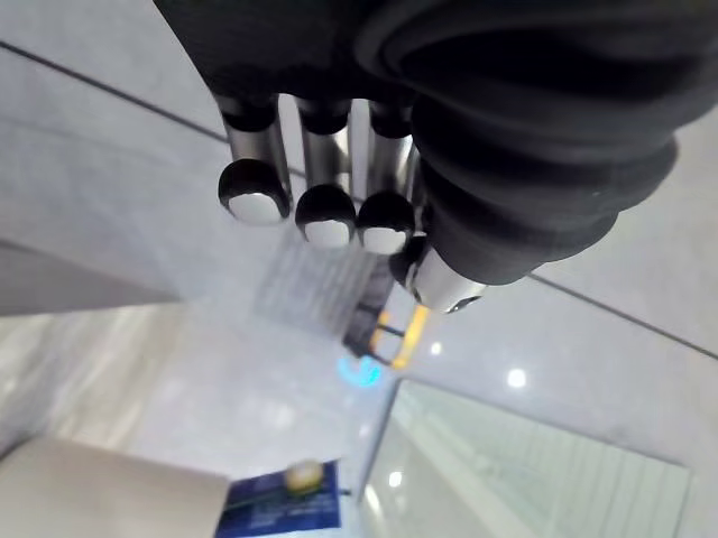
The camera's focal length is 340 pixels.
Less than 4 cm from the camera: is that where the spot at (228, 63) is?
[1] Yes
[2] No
[2]
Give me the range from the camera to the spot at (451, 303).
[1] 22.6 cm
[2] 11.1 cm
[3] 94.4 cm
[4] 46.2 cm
[2]
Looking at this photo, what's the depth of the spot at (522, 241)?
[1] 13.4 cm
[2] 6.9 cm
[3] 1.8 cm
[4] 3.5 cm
[2]
